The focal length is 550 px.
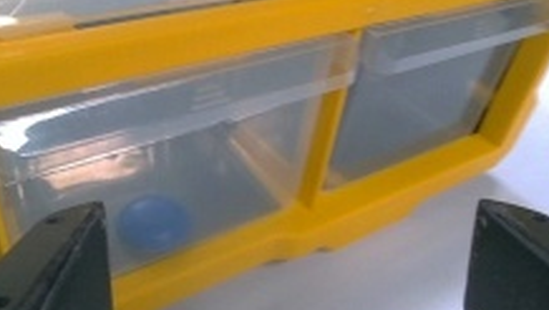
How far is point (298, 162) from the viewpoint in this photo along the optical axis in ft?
0.71

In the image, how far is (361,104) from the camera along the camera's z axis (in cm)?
21.9

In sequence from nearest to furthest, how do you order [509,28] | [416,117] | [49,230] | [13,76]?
[49,230], [13,76], [509,28], [416,117]

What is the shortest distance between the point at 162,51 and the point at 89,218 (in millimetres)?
61

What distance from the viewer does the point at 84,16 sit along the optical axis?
13.1 cm

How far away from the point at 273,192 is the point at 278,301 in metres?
0.04

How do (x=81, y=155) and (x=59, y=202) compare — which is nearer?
(x=81, y=155)

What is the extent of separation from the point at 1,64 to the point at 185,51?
0.152ft

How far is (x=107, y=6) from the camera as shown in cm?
13.4

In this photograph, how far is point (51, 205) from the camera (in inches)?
6.07

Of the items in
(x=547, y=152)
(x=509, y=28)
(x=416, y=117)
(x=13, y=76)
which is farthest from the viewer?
(x=547, y=152)

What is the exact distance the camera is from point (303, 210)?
230 millimetres

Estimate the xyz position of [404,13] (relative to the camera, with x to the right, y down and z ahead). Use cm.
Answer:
(4.3, -4.7, 19.0)

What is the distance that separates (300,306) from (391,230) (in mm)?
68

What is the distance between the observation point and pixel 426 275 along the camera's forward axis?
0.806ft

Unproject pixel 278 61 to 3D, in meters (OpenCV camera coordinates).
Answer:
(0.001, -0.028, 0.166)

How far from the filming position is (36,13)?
124 millimetres

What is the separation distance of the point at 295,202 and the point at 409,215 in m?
0.07

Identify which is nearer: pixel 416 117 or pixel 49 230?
pixel 49 230

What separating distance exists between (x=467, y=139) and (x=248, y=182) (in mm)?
141

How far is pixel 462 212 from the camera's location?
0.28 meters

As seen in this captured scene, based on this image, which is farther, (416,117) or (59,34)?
(416,117)

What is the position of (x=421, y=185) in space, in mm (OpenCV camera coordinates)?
(69, 15, 262)
